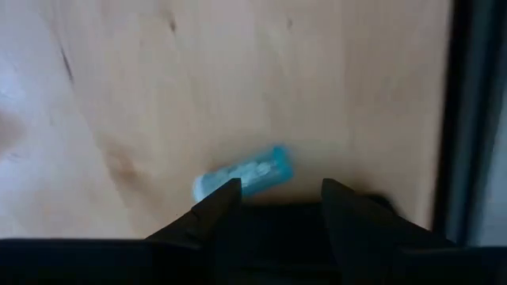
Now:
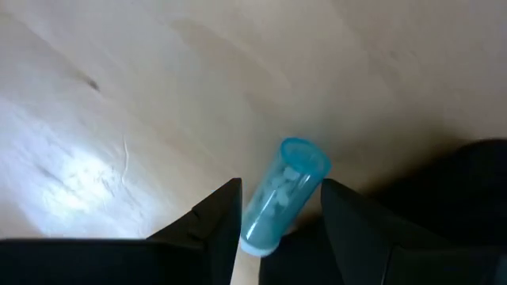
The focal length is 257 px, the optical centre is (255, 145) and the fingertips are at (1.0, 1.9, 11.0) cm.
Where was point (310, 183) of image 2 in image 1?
[277, 176]
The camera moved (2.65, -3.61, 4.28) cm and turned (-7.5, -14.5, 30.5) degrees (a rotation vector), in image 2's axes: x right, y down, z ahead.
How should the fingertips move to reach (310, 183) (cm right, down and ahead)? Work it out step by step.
Match in image 1: (277, 176)
Lens distortion: small
Without the rotation = (277, 176) rotated by (7.5, 14.5, -30.5) degrees = (347, 110)
Disparity in y = 110 − 183 = -73 px
Pixels from centre = 110 − 145 = -35 px
Depth = (focal length × move down − pixels from centre × move ahead) ÷ disparity = (257 × (-3.61) − (-35) × 4.28) ÷ (-73) = (-927.77 − (-149.8)) ÷ (-73) = -777.97 ÷ (-73) = 10.7 cm
Right of the camera = (x − centre x) × depth ÷ focal length = (310 − 255) × 10.7 ÷ 257 = 2.3 cm
Down from the camera = (y − centre y) × depth ÷ focal length = (183 − 145) × 10.7 ÷ 257 = 1.6 cm
From the fingertips = (right, down, depth) − fingertips = (2.3, 1.6, 10.7) − (1.0, 1.9, 11.0) = (1.3, -0.3, -0.3) cm
Would the fingertips close on that exact spot? yes
